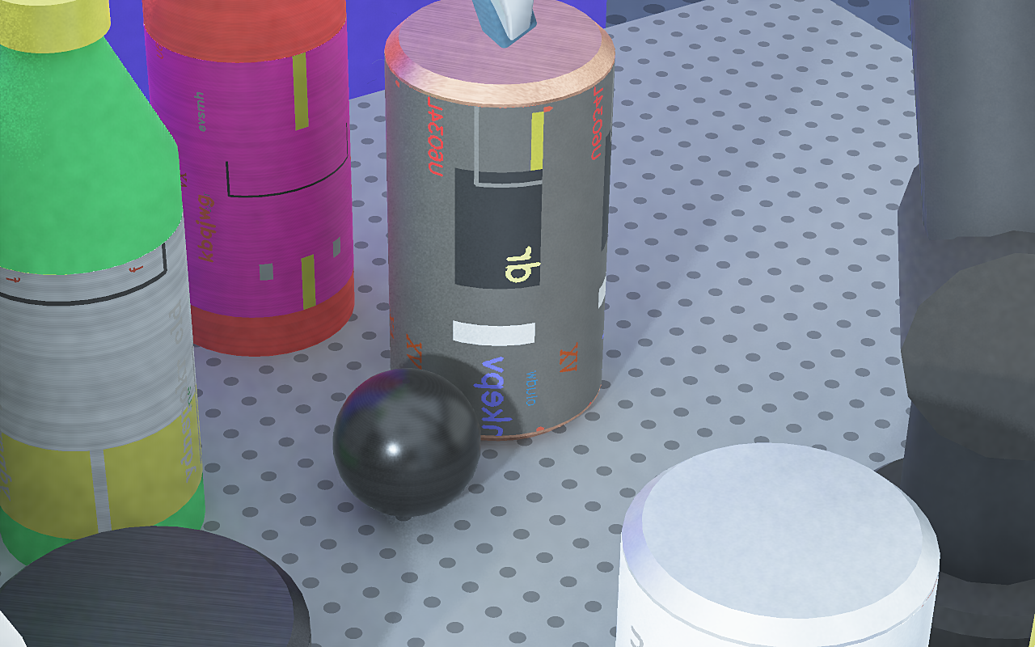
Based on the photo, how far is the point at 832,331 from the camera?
0.767m

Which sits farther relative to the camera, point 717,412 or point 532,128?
point 717,412

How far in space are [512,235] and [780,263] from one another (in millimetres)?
160

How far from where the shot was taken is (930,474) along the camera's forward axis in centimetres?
60.2

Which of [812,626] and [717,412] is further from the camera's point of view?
[717,412]

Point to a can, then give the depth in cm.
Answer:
(500, 209), 66.5 cm

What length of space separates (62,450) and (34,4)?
0.126 meters

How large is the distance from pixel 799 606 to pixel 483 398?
0.807 ft

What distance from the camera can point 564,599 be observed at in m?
0.654

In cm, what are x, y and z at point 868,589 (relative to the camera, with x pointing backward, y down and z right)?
(-47.2, 5.3, 7.0)

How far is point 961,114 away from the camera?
0.539m

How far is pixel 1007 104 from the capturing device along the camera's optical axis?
1.747 feet

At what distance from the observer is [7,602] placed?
59.7 centimetres

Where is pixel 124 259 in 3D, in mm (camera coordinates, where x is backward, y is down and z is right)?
(-606, -17, -101)

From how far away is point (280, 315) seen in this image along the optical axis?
74.4 cm

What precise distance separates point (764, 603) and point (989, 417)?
0.407 ft

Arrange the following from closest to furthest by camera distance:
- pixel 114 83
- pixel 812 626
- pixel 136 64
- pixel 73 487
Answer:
pixel 812 626, pixel 114 83, pixel 73 487, pixel 136 64

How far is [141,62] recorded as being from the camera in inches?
39.98
